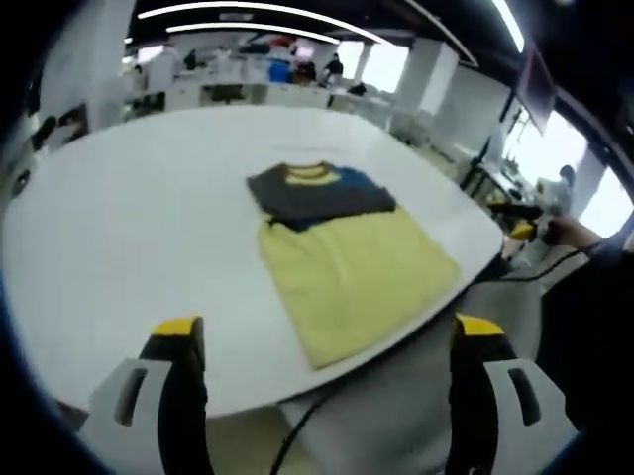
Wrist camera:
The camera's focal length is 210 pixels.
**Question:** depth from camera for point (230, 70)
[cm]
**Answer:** 158.6cm, roughly.

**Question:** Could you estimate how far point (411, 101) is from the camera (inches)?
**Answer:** About 139.4in.

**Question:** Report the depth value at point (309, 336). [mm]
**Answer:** It's 238mm away.

